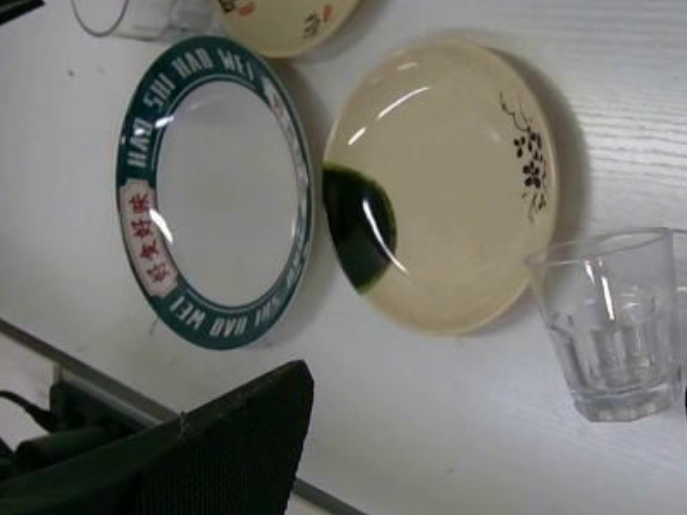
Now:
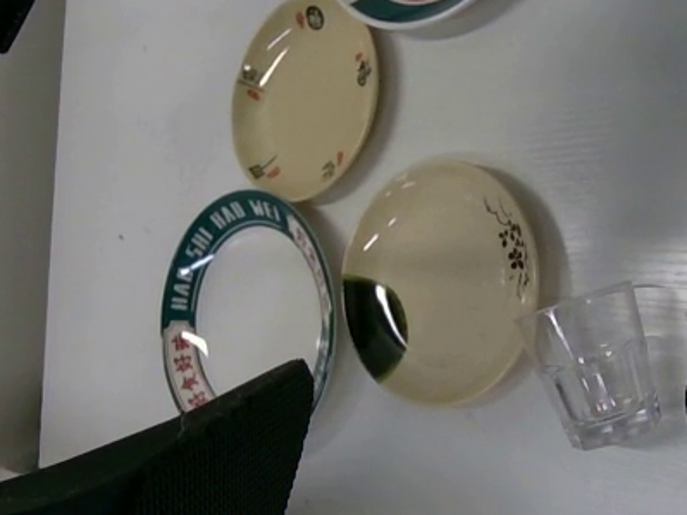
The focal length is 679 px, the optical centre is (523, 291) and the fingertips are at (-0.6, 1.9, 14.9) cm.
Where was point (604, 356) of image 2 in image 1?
[626, 319]
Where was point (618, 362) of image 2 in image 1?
[642, 326]
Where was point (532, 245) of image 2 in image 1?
[554, 161]
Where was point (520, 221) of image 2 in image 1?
[542, 129]
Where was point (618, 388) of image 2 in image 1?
[638, 356]
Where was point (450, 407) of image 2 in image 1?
[440, 334]
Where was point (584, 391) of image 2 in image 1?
[598, 356]
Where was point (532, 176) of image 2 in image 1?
[563, 73]
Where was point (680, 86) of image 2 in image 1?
out of view
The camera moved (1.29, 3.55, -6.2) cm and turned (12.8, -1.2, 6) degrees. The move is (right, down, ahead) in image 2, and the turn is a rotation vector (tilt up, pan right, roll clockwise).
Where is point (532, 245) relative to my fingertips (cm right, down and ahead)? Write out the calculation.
Same point in image 1: (554, 161)
Lens distortion: small
Without the rotation = (554, 161) rotated by (-12.8, 1.2, -6) degrees = (562, 311)
Shift in y = 311 − 245 = 66 px
Pixels from centre = 311 − 291 = 20 px
Depth = (focal length × move down − pixels from centre × move ahead) / shift = (679 × 3.55 − 20 × (-6.2)) / 66 = (2410.45 − (-124)) / 66 = 2534.45 / 66 = 38.4 cm
Right of the camera = (x − centre x) × depth / focal length = (532 − 523) × 38.4 / 679 = 0.5 cm
Down from the camera = (y − centre y) × depth / focal length = (245 − 291) × 38.4 / 679 = -2.6 cm
From the fingertips = (right, down, depth) − fingertips = (0.5, -2.6, 38.4) − (-0.6, 1.9, 14.9) = (1.1, -4.5, 23.5) cm
If I closed now, would that point be between the fingertips? no
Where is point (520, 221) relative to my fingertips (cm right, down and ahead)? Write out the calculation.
Same point in image 1: (542, 129)
Lens distortion: small
Without the rotation = (542, 129) rotated by (-12.8, 1.2, -6) degrees = (547, 282)
Shift in y = 282 − 221 = 61 px
Pixels from centre = 282 − 291 = -9 px
Depth = (focal length × move down − pixels from centre × move ahead) / shift = (679 × 3.55 − (-9) × (-6.2)) / 61 = (2410.45 − 55.8) / 61 = 2354.65 / 61 = 38.6 cm
Right of the camera = (x − centre x) × depth / focal length = (520 − 523) × 38.6 / 679 = -0.2 cm
Down from the camera = (y − centre y) × depth / focal length = (221 − 291) × 38.6 / 679 = -4.0 cm
From the fingertips = (right, down, depth) − fingertips = (-0.2, -4.0, 38.6) − (-0.6, 1.9, 14.9) = (0.4, -5.9, 23.7) cm
If I closed now, would that point be between the fingertips? no
